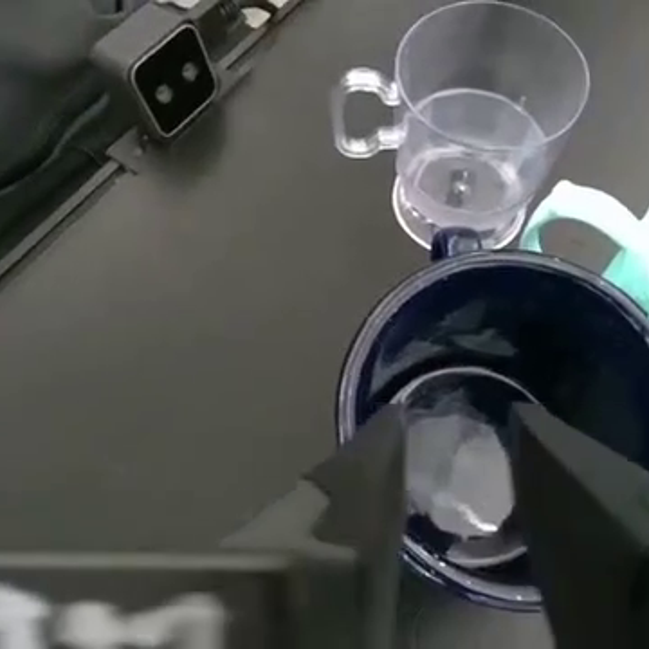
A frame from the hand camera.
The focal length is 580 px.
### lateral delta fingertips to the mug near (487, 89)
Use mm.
24 millimetres right

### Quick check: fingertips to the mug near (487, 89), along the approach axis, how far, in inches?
6.6 inches

